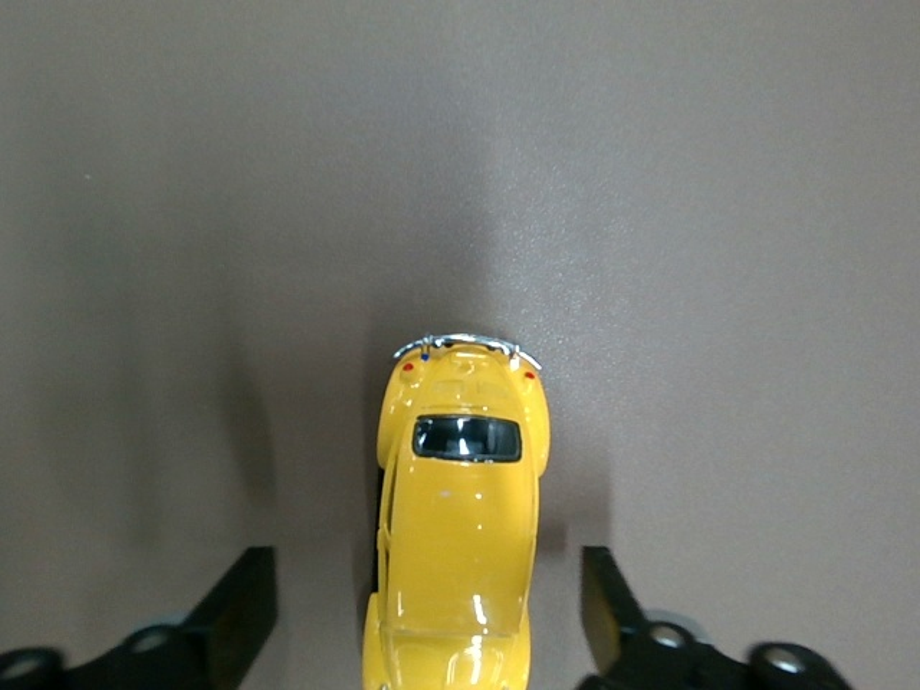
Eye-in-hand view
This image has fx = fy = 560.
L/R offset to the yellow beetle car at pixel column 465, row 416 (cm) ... 1.1 right
